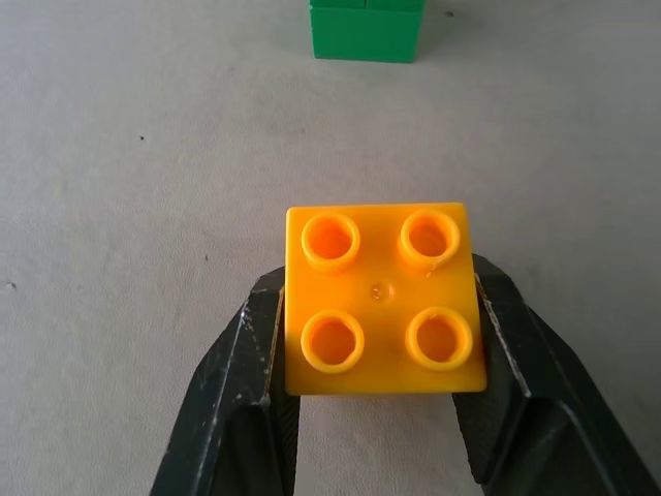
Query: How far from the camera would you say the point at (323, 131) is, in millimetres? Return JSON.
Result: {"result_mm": 119}
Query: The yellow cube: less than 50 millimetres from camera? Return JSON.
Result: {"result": false}
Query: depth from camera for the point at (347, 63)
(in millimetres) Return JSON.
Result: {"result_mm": 127}
